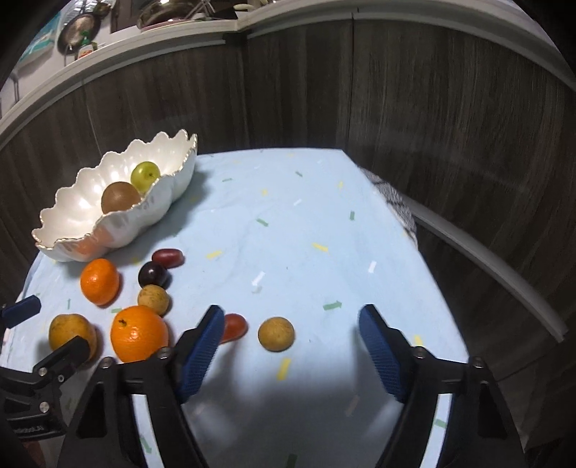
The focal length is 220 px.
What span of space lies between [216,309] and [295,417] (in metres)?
0.08

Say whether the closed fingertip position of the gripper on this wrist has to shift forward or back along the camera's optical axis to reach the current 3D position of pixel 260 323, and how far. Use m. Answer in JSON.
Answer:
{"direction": "forward", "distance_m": 0.020}

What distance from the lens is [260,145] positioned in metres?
0.61

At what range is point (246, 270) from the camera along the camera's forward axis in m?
0.18

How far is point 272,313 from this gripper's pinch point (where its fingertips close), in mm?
31

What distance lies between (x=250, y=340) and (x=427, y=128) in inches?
13.75

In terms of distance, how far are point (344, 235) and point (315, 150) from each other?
0.23 metres

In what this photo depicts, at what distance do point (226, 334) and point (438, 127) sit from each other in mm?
358

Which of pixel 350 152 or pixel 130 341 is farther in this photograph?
pixel 350 152

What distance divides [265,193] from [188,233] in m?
0.10

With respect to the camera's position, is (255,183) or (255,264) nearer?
(255,264)

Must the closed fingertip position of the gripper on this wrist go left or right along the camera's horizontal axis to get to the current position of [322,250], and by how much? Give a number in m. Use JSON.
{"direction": "right", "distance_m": 0.027}

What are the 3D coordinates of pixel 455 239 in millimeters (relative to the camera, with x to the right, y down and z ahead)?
(275, -15, 296)

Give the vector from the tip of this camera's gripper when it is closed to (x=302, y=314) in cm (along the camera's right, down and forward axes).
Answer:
(0.7, 1.1, 2.4)

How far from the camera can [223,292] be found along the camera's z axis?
0.555 feet

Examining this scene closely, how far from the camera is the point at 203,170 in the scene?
12.97 inches

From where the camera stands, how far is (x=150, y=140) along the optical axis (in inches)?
17.56

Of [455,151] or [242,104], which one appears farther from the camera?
[242,104]

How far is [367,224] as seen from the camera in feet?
0.71

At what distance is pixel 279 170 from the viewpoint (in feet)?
1.02

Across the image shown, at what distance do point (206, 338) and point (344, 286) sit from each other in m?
0.11

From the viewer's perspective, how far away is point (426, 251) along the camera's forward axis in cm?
35.8

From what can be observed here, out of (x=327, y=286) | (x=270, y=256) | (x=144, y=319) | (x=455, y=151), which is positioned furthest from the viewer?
(x=455, y=151)

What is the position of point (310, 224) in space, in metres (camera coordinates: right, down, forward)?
(0.019, -0.024, 0.221)

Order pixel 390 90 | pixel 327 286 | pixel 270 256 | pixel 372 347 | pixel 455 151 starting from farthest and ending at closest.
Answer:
pixel 390 90 → pixel 455 151 → pixel 270 256 → pixel 327 286 → pixel 372 347

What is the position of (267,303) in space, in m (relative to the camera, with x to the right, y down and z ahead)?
(-0.017, 0.041, 0.160)

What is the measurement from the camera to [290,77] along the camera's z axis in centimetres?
38.6
